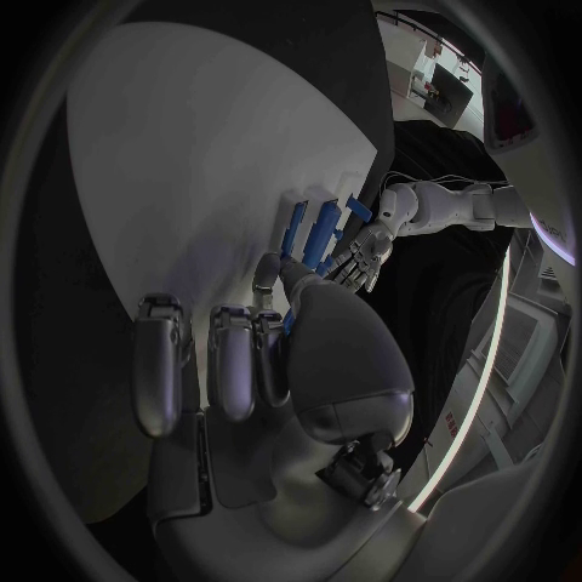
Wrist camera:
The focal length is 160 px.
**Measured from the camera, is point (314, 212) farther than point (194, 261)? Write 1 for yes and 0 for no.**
1

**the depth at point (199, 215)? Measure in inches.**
I'd say 2.8 inches.

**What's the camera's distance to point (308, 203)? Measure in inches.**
About 5.1 inches.

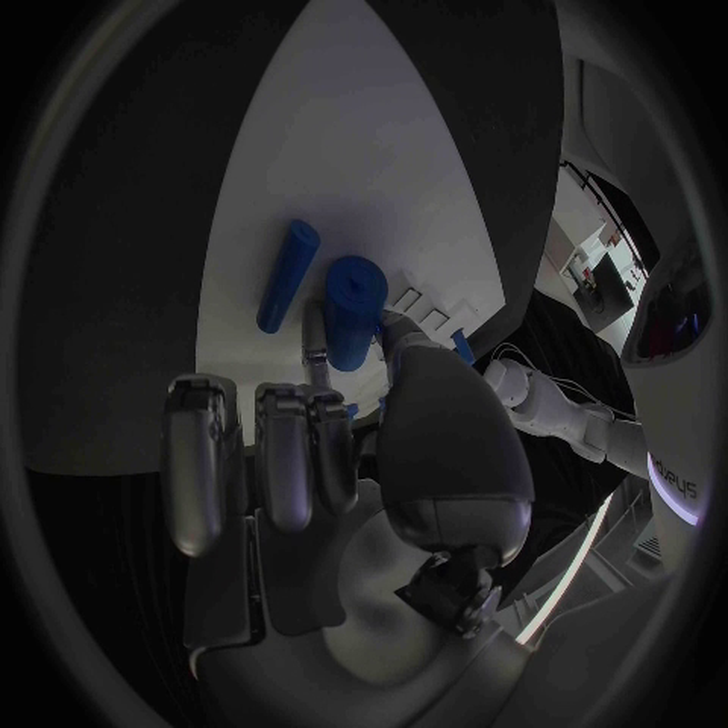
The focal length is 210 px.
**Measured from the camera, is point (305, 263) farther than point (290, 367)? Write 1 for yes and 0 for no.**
0

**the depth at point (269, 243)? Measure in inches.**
I'd say 3.1 inches.

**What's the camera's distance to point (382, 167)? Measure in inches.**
About 2.9 inches.

